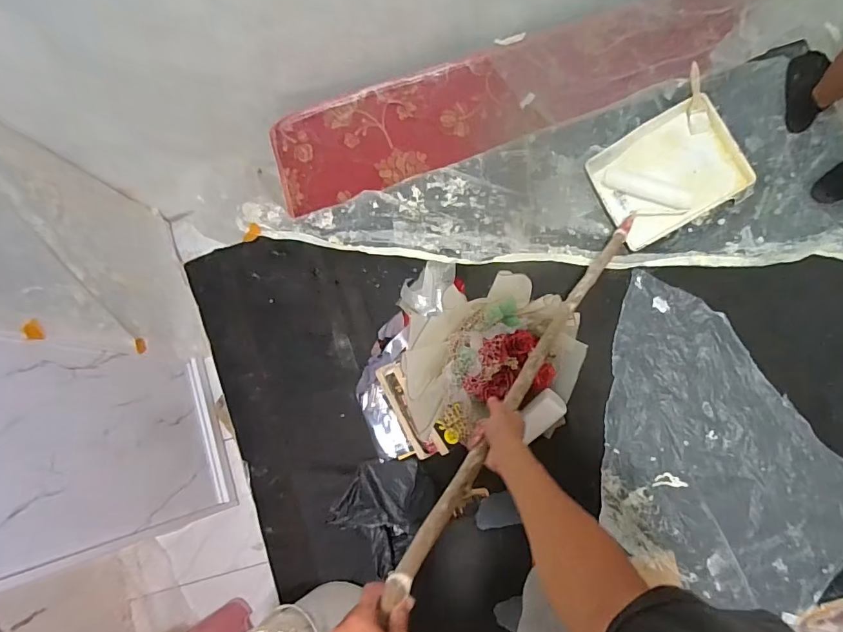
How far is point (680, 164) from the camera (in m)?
1.189
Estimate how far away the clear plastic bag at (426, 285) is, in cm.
123.0
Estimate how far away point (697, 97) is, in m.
1.179
